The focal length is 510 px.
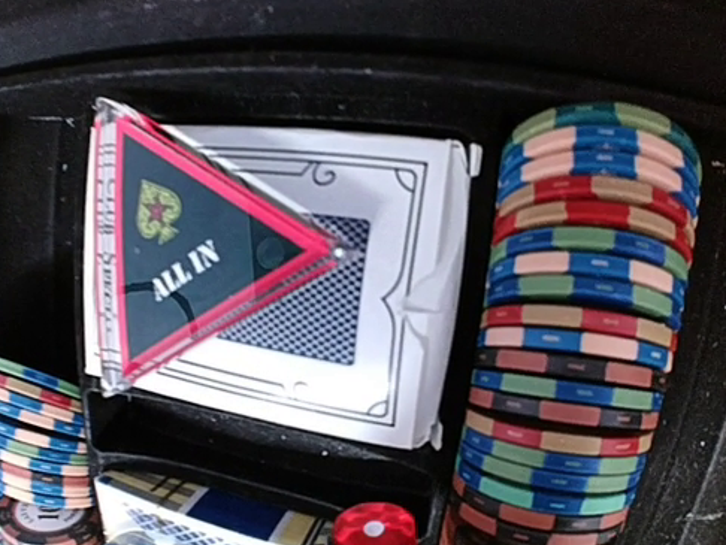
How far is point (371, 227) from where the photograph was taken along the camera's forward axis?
9.4 cm

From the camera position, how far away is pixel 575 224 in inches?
3.05

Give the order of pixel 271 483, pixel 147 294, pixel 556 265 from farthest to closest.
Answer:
pixel 271 483 > pixel 147 294 > pixel 556 265

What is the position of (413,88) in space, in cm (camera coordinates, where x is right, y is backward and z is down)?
(0.9, -8.5, -3.2)

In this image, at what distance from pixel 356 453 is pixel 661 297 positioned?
0.282 ft

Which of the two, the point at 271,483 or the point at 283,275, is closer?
the point at 283,275

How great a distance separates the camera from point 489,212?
0.317 feet

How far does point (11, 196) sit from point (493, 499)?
6.20 inches

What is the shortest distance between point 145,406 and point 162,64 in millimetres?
100

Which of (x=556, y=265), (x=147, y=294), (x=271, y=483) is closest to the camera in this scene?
(x=556, y=265)

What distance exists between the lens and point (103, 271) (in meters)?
0.108

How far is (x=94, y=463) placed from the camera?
129 millimetres

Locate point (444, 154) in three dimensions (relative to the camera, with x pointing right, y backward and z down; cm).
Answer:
(1.5, -9.3, -2.2)

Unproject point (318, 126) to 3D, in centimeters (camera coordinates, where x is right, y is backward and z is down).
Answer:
(-0.9, -10.1, -3.0)

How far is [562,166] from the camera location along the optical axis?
0.078 m

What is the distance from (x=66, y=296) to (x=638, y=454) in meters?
0.163

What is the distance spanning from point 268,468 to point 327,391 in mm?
46

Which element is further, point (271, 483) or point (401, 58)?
point (271, 483)

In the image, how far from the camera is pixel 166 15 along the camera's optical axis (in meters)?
0.090

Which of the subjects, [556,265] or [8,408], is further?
[8,408]

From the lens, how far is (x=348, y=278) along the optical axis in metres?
0.095

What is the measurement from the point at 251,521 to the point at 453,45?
118mm

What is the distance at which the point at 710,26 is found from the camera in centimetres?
6.8
